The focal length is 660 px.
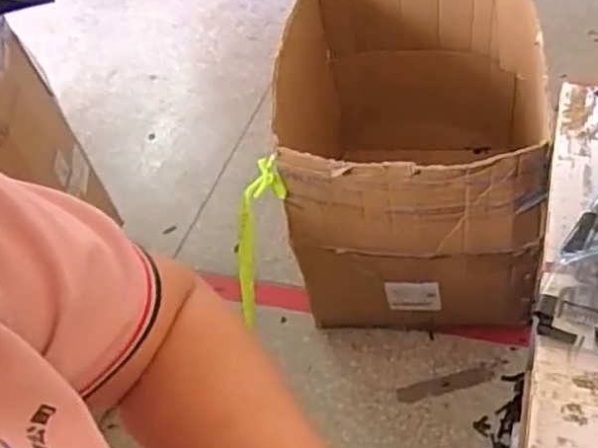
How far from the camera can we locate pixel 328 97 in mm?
1567

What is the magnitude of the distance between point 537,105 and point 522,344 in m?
0.523

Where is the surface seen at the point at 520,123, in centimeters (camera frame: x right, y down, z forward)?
(50.0, -22.8, 143.3)

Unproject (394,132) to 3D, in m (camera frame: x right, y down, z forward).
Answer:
(0.230, -0.217, 1.554)

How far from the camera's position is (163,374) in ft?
1.198

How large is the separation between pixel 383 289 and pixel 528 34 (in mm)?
602

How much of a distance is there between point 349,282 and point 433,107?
51.7 cm

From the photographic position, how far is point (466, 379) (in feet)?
4.138

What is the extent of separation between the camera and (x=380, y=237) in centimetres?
109.7

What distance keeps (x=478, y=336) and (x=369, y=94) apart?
60.9 centimetres

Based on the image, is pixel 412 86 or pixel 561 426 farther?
pixel 412 86

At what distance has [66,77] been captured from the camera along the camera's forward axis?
83.27 inches

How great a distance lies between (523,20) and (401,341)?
702 millimetres

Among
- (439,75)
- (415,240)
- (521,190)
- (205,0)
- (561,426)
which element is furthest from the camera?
(205,0)

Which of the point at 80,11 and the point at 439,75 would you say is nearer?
the point at 439,75

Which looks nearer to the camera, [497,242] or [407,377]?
[497,242]

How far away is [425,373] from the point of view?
4.234ft

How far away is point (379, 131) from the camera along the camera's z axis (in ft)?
5.128

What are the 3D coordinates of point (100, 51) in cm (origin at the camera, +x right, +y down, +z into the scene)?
(-58.7, -52.8, 216.7)

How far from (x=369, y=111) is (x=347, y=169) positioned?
1.980 feet

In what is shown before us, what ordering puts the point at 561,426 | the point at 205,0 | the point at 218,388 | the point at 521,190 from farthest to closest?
1. the point at 205,0
2. the point at 521,190
3. the point at 561,426
4. the point at 218,388

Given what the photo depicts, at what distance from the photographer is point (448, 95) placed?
1.480 meters

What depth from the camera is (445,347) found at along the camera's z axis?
1311 millimetres
